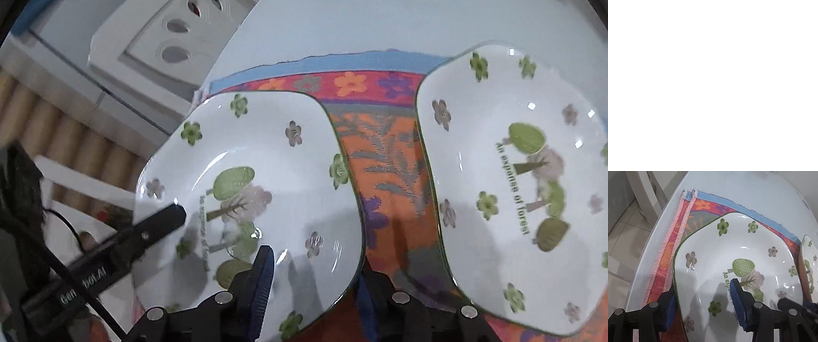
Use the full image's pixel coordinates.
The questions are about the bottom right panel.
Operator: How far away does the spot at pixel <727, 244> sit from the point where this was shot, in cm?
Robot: 15.8 centimetres
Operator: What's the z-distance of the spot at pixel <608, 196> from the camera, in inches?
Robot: 20.5 inches
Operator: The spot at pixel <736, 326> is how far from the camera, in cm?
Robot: 12.8 centimetres
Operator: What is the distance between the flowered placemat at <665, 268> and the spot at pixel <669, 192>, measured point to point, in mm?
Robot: 270 millimetres
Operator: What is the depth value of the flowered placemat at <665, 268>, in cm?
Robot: 12.8 centimetres
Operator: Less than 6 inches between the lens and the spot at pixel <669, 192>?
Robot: nope
